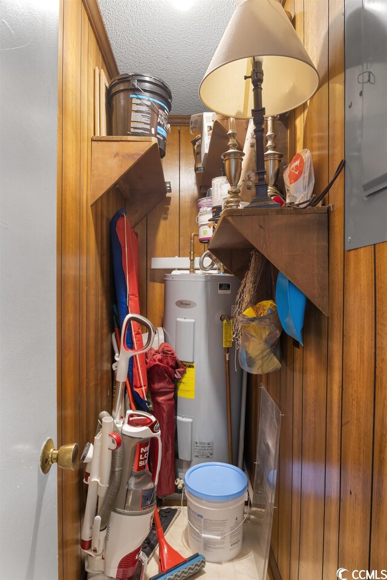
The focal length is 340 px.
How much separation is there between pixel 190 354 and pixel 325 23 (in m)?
1.53

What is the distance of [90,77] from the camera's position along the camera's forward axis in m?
1.42

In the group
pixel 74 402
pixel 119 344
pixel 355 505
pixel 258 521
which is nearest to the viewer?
pixel 355 505

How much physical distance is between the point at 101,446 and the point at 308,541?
0.73m

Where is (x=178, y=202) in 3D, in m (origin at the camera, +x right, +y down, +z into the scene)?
(-0.11, -0.60, 2.32)

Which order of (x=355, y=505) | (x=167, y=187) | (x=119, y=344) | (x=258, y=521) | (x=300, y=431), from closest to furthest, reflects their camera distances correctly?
(x=355, y=505), (x=300, y=431), (x=258, y=521), (x=119, y=344), (x=167, y=187)

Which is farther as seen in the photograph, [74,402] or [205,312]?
[205,312]

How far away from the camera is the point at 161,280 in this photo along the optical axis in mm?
2289

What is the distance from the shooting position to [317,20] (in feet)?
3.09

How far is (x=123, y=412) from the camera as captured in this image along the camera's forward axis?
175 cm

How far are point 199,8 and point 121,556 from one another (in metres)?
2.21

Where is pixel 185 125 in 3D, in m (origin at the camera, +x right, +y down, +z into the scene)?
(-0.05, -1.12, 2.31)

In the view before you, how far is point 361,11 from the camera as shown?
2.15ft

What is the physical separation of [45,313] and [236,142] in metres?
0.82

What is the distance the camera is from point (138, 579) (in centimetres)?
133

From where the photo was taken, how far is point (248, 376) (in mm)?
2129

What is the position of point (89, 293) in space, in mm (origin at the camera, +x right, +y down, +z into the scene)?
(-447, 14, 1453)

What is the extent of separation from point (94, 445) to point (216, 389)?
832mm

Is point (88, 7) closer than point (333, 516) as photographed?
No

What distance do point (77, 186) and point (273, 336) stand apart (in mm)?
891

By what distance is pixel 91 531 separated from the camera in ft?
4.16

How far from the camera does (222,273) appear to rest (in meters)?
1.99

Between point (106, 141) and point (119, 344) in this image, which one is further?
point (119, 344)
